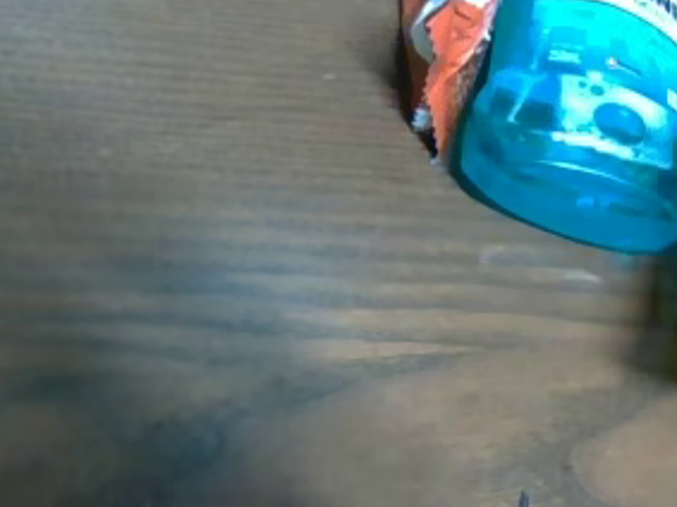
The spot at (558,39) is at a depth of 9.5 inches.
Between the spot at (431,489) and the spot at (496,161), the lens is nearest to the spot at (431,489).
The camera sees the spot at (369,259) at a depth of 8.8 inches.
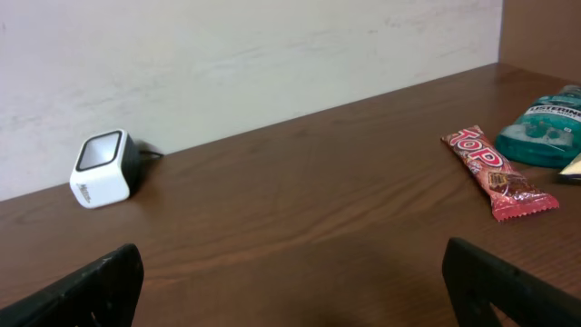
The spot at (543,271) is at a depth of 9.4 inches.
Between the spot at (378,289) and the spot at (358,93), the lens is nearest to the spot at (378,289).
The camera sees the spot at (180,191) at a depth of 18.8 inches.
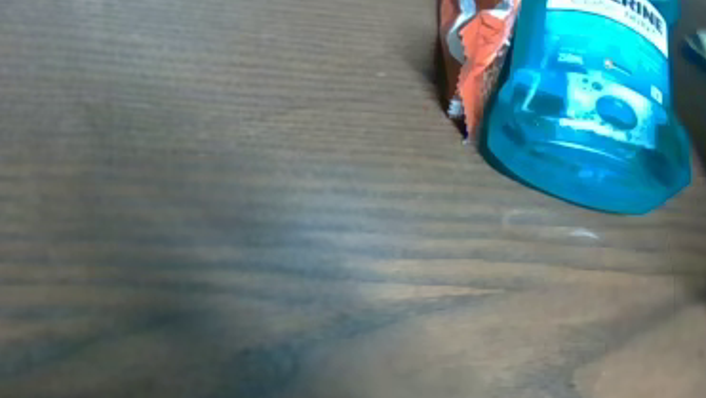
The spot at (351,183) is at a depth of 8.8 inches.
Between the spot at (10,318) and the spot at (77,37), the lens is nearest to the spot at (10,318).
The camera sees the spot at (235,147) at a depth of 8.6 inches.
